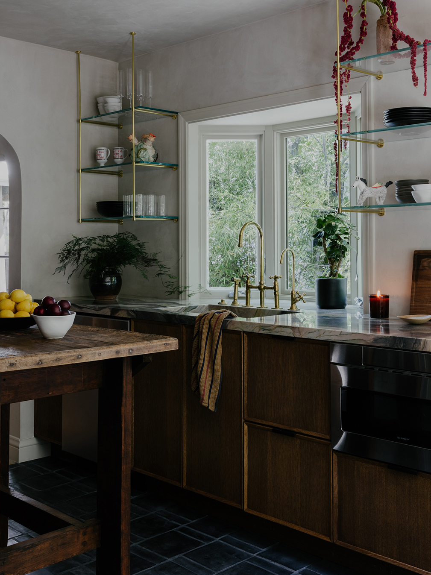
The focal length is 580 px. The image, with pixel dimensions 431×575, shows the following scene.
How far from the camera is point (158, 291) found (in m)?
4.00

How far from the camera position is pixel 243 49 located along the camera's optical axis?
11.3ft

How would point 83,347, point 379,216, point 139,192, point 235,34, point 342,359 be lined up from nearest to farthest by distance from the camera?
point 83,347
point 342,359
point 379,216
point 235,34
point 139,192

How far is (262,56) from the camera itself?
335cm

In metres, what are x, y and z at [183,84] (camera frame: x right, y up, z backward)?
(-0.21, 1.34, -3.78)

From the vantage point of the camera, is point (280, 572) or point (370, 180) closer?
point (280, 572)

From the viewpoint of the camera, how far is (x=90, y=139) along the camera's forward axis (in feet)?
13.4

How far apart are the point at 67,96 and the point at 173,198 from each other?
103cm

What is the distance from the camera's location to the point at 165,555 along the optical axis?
2535mm

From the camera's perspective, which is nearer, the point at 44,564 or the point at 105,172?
the point at 44,564

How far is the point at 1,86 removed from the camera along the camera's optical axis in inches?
143

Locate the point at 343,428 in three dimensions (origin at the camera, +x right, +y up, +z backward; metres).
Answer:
(0.51, -0.57, -2.32)

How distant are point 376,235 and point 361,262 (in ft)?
0.88

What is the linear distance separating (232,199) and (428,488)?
7.60 feet

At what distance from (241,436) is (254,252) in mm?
1485

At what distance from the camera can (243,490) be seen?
8.78 feet

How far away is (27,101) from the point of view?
12.3 feet

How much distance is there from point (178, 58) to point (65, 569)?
3.06 m

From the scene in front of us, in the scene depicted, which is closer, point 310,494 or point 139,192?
point 310,494

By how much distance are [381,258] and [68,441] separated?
86.9 inches

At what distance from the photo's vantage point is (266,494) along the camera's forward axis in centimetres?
260

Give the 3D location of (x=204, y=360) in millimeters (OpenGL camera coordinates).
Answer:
(-51, -350, -2758)

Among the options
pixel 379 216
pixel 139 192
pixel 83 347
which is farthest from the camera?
pixel 139 192
